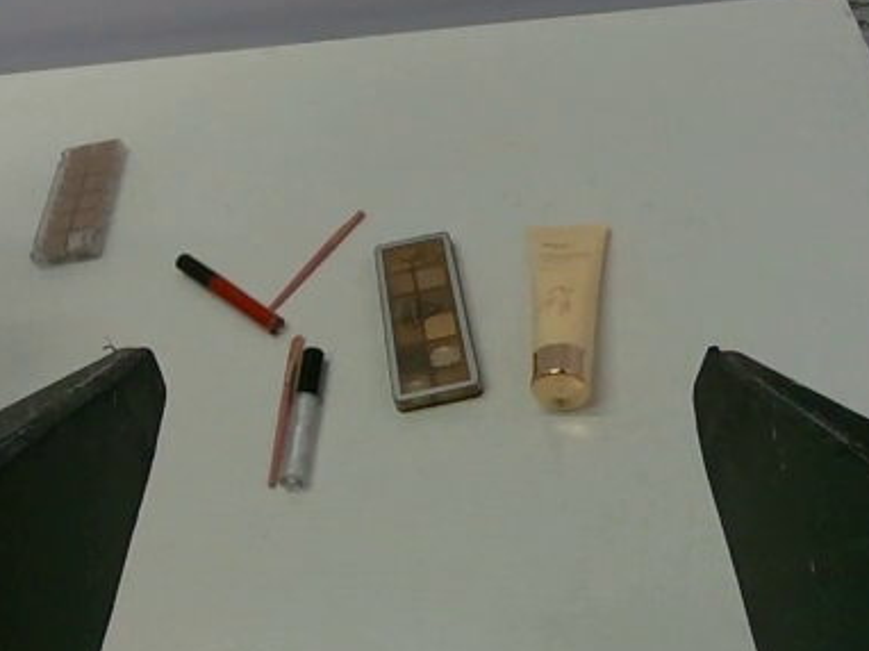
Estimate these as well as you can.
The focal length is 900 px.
On a centred gripper, which side is a bumper pad against the beige tube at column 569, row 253 least needed, right or left? -> Left.
The beige tube is not as close as the black cap at column 310, row 369 to which side edge of the photo, right or left? -> Left.
After a quarter turn clockwise of the image, which of the beige tube or the black cap at column 310, row 369 lies closer to the left edge? -> The black cap.
Scanning the photo from top to bottom, do you reach the black cap at column 310, row 369 after the beige tube? -> Yes.
